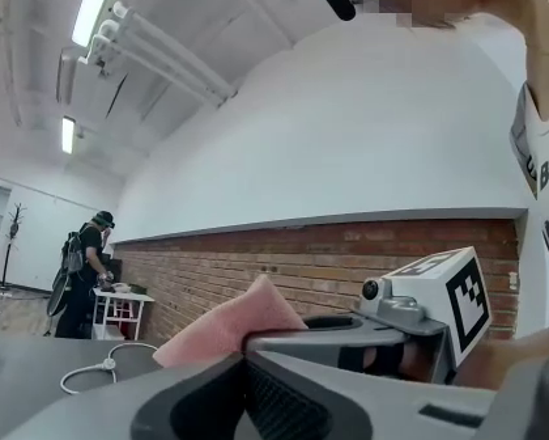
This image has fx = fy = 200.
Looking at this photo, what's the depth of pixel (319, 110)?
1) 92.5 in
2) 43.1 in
2)
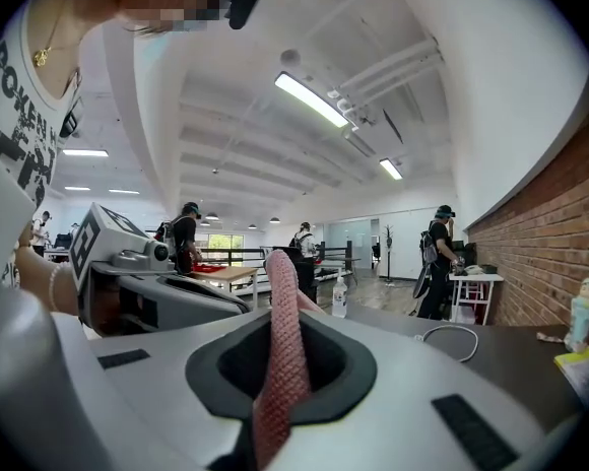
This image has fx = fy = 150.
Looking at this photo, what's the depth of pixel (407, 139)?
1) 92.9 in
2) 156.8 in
1)
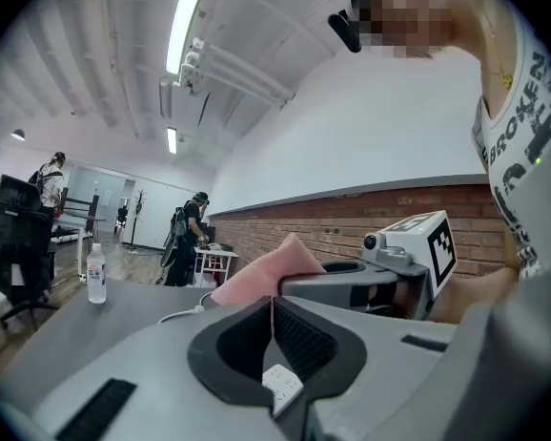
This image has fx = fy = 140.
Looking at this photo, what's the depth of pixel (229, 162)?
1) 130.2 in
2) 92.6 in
1)
